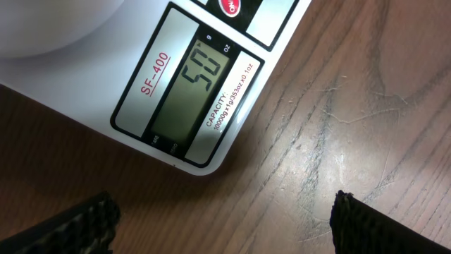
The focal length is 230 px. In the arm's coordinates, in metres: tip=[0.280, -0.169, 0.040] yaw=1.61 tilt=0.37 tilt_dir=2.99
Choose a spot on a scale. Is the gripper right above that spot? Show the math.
Scale: at (158, 80)
Going straight down, the gripper lands at: (219, 172)
Error right in the picture ≈ -0.033 m
Error up in the picture ≈ 0.054 m
Picture right, in the arm's axes = (cos(yaw), sin(yaw)) = (cos(1.61), sin(1.61)) = (-0.039, 0.999)
Picture up, in the arm's axes = (-sin(yaw), cos(yaw)) = (-0.999, -0.039)
Move = error right × picture right + error up × picture up = -0.033 × (-0.039, 0.999) + 0.054 × (-0.999, -0.039) = (-0.053, -0.035) m
Goal = tip + move = (0.280, -0.169) + (-0.053, -0.035) = (0.227, -0.204) m
Distance to move = √((-0.053)² + (-0.035)²) = 0.064 m
Lined up (within 0.02 m)? 0.064 ≥ 0.02, so no
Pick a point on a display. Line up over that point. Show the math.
Display: at (204, 65)
Going straight down, the gripper lands at: (219, 172)
Error right in the picture ≈ -0.009 m
Error up in the picture ≈ 0.063 m
Picture right, in the arm's axes = (cos(yaw), sin(yaw)) = (cos(1.61), sin(1.61)) = (-0.039, 0.999)
Picture up, in the arm's axes = (-sin(yaw), cos(yaw)) = (-0.999, -0.039)
Move = error right × picture right + error up × picture up = -0.009 × (-0.039, 0.999) + 0.063 × (-0.999, -0.039) = (-0.063, -0.011) m
Goal = tip + move = (0.280, -0.169) + (-0.063, -0.011) = (0.217, -0.180) m
Distance to move = √((-0.063)² + (-0.011)²) = 0.064 m
Lined up to begin with (within 0.02 m)? 0.064 ≥ 0.02, so no
